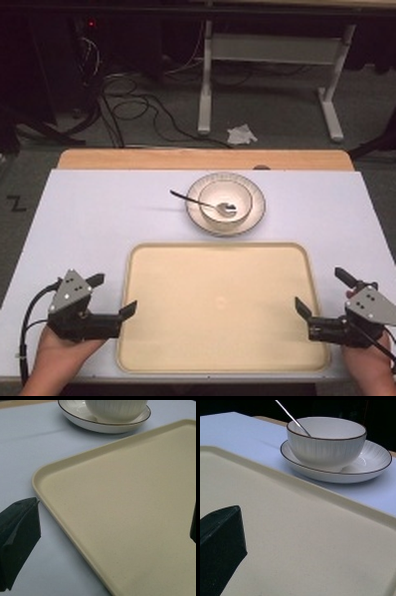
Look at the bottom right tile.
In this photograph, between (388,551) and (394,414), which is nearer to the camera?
(388,551)

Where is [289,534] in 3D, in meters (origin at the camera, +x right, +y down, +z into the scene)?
(-0.008, 0.037, 0.218)

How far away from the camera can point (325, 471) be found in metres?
0.299

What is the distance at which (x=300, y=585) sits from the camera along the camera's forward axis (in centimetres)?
16.8

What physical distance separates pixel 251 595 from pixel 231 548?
3.88 inches

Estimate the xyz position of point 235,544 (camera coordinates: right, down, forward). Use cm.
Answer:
(-2.3, 1.7, 8.3)

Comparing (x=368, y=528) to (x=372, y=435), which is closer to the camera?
(x=368, y=528)

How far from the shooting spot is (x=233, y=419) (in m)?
0.596

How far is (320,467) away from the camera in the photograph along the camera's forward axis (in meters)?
0.297

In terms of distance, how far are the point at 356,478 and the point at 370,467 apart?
0.068 metres

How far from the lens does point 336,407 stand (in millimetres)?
1661

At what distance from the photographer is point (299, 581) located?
17.1 cm

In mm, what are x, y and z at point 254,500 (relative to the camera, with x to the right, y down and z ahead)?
(-51, 4, 270)

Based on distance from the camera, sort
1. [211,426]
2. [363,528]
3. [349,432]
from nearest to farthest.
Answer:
1. [363,528]
2. [349,432]
3. [211,426]

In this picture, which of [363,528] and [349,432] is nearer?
[363,528]

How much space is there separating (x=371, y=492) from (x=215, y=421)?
453 mm

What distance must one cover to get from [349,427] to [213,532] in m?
0.310

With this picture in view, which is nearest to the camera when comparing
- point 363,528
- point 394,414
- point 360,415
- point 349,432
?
point 363,528

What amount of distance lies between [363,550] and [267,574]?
8.9 cm

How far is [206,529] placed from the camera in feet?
0.235

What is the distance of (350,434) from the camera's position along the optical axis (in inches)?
13.03

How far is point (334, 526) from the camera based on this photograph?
0.745 feet

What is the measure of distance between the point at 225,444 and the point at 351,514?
1.005ft
